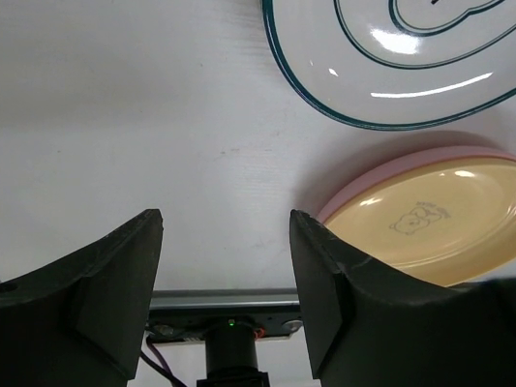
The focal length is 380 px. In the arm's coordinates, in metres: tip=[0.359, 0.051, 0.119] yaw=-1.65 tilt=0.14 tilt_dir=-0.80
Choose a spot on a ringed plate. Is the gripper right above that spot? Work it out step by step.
Ringed plate: pixel (409, 25)
Where the gripper would land: (211, 79)
Error right in the image ~ 0.106 m
Error up in the image ~ 0.032 m
Image right, in the arm's axes = (cos(yaw), sin(yaw)) = (cos(-1.65), sin(-1.65)) = (-0.079, -0.997)
Image up, in the arm's axes = (-sin(yaw), cos(yaw)) = (0.997, -0.079)
Move = error right * image right + error up * image up = 0.106 * (-0.079, -0.997) + 0.032 * (0.997, -0.079) = (0.024, -0.108) m
Goal = tip + move = (0.359, 0.051) + (0.024, -0.108) = (0.383, -0.057) m
Distance to move = sqrt(0.024**2 + (-0.108)**2) = 0.111 m
Lined up (within 0.02 m)? 0.111 >= 0.02, so no
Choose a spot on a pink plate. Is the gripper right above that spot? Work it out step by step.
Pink plate: pixel (373, 176)
Where the gripper would land: (211, 79)
Error right in the image ~ 0.111 m
Error up in the image ~ -0.076 m
Image right, in the arm's axes = (cos(yaw), sin(yaw)) = (cos(-1.65), sin(-1.65)) = (-0.079, -0.997)
Image up, in the arm's axes = (-sin(yaw), cos(yaw)) = (0.997, -0.079)
Move = error right * image right + error up * image up = 0.111 * (-0.079, -0.997) + (-0.076) * (0.997, -0.079) = (-0.085, -0.105) m
Goal = tip + move = (0.359, 0.051) + (-0.085, -0.105) = (0.274, -0.054) m
Distance to move = sqrt((-0.085)**2 + (-0.105)**2) = 0.135 m
Lined up (within 0.02 m)? 0.135 >= 0.02, so no
